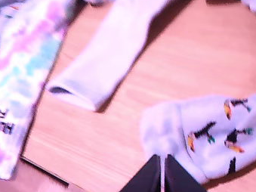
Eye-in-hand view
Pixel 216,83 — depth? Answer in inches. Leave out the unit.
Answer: 12.0
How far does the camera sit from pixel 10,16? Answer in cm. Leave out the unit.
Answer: 42.8
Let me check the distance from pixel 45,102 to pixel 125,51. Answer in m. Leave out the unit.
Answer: 0.098
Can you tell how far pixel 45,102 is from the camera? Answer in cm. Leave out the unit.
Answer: 36.5
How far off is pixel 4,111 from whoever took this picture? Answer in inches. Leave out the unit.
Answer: 13.9
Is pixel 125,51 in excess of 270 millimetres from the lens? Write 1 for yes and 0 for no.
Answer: 1
